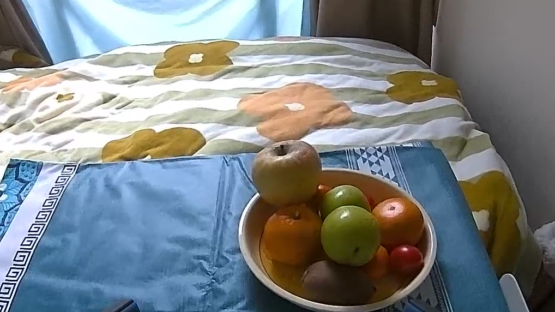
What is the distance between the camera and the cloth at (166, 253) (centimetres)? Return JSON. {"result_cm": 43.6}
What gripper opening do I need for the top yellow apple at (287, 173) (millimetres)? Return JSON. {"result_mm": 72}
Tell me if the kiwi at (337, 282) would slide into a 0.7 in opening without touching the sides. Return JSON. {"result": false}
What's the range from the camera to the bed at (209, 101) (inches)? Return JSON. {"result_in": 42.8}
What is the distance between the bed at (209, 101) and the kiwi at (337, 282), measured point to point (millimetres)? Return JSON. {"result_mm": 846}
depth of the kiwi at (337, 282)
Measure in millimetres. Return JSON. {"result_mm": 352}
